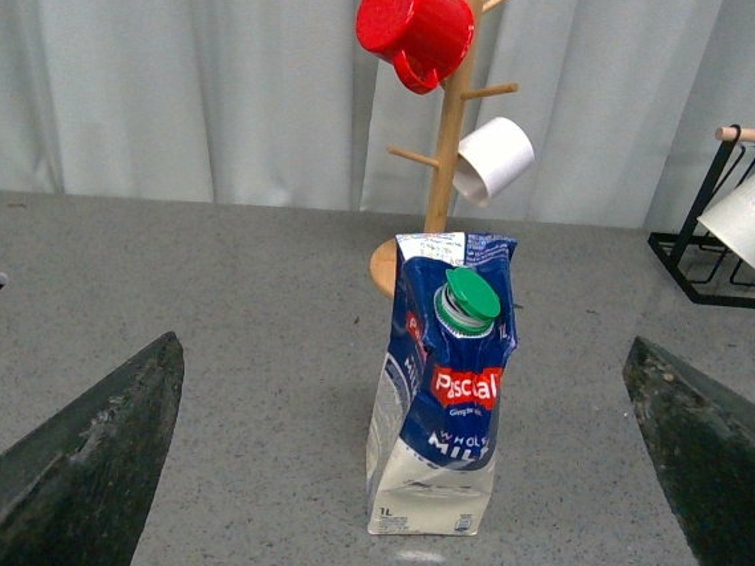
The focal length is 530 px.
Cropping slivers off the image's lower edge, which object is lost sooner, the cup at pixel <494, 154> or the red mug at pixel <418, 28>?
the cup
With pixel columns counted from the left edge, is the centre column minus the cup at pixel <494, 154>'s column negative or positive?
negative
In top-left-origin pixel coordinates, would checking whether the y of the red mug at pixel <418, 28> exceeds the y of the cup at pixel <494, 154> return true?
no
